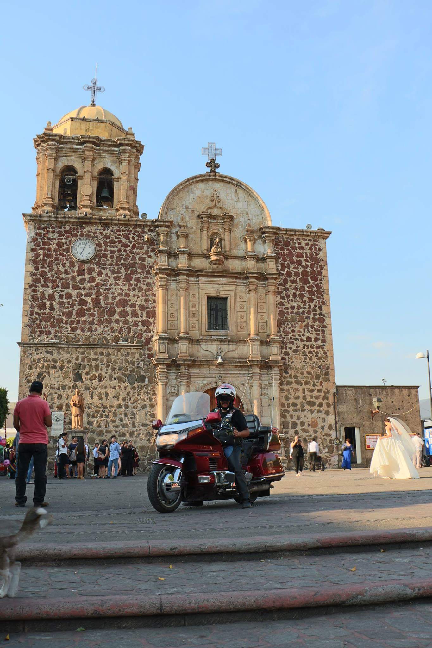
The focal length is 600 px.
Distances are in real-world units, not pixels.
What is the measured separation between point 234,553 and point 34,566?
1.39m

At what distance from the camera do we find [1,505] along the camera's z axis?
820 centimetres

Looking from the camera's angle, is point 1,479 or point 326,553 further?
point 1,479

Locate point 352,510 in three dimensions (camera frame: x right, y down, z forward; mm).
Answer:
(1528, 2093, 6730)

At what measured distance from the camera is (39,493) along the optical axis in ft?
25.9

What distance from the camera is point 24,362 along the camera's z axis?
21188 millimetres

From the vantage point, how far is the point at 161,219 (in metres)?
23.2

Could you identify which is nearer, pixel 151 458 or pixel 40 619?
pixel 40 619

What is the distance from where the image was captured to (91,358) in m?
21.6

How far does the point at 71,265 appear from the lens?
22.5 metres

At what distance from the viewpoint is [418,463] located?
19.2 m

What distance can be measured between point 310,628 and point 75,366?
1925cm

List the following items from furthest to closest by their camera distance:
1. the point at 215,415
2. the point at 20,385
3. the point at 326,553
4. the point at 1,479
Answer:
the point at 20,385, the point at 1,479, the point at 215,415, the point at 326,553

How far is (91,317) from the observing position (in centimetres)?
2209

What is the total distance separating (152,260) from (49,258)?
382cm

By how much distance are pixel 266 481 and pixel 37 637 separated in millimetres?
6333

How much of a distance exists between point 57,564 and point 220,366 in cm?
1843

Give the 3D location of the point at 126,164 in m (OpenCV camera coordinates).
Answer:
(-3.57, -6.35, 23.94)

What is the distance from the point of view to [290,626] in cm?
305

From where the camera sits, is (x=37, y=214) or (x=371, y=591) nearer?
(x=371, y=591)

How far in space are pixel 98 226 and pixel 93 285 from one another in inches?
92.2

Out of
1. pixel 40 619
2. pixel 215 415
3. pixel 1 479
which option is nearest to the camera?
pixel 40 619

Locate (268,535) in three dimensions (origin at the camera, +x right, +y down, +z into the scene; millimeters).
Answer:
(435, 1740, 4949)
